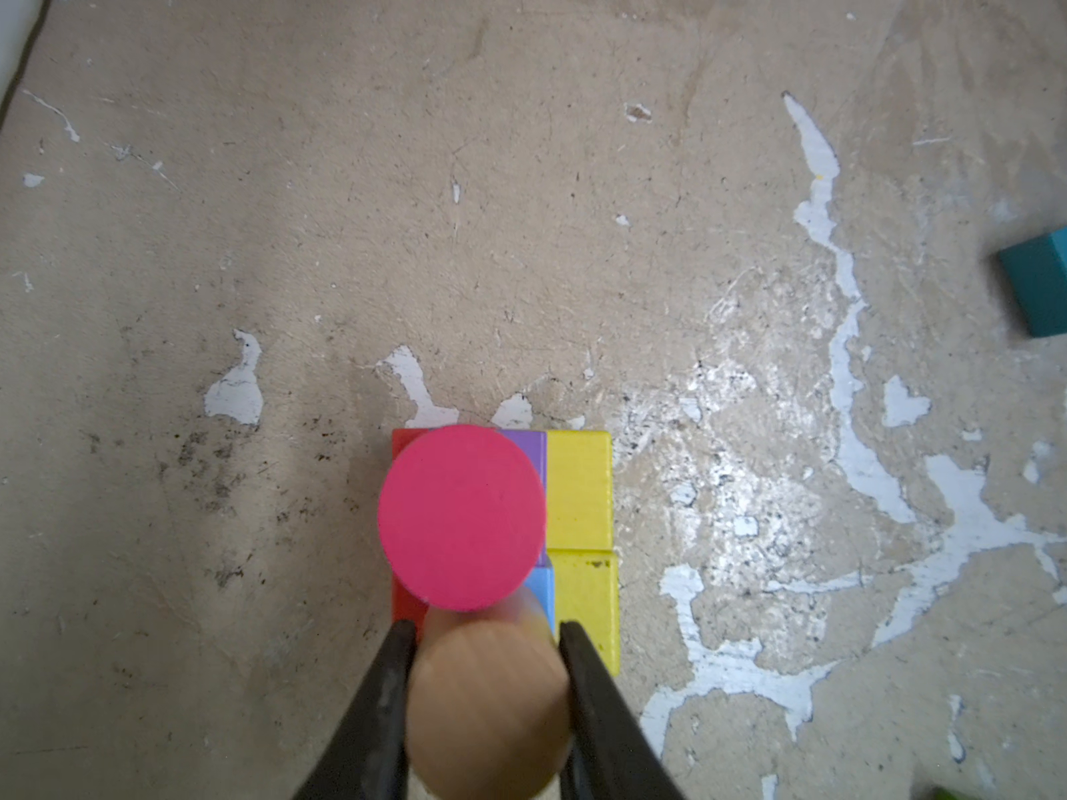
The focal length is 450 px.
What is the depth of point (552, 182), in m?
0.160
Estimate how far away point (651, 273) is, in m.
0.156
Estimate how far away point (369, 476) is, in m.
0.153
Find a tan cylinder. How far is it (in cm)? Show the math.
Pixel: (485, 740)
Endpoints: (408, 694), (567, 694)
Apparent size = 567 - 408 = 159 px
Real size ~ 2.6 cm
Distance from the camera = focal length * real size / apparent size = 450 * 2.6 / 159 = 7.4 cm
